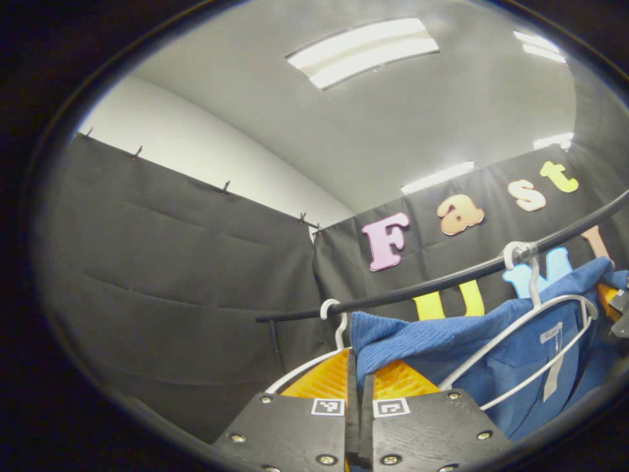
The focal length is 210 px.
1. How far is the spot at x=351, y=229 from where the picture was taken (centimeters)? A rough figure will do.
128 cm
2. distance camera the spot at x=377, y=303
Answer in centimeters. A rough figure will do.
26 cm
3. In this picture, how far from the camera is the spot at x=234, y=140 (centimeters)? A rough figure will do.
189 cm
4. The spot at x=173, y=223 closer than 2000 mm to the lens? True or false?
true
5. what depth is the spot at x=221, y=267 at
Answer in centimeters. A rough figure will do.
89 cm
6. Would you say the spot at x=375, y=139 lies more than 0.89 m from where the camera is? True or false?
true
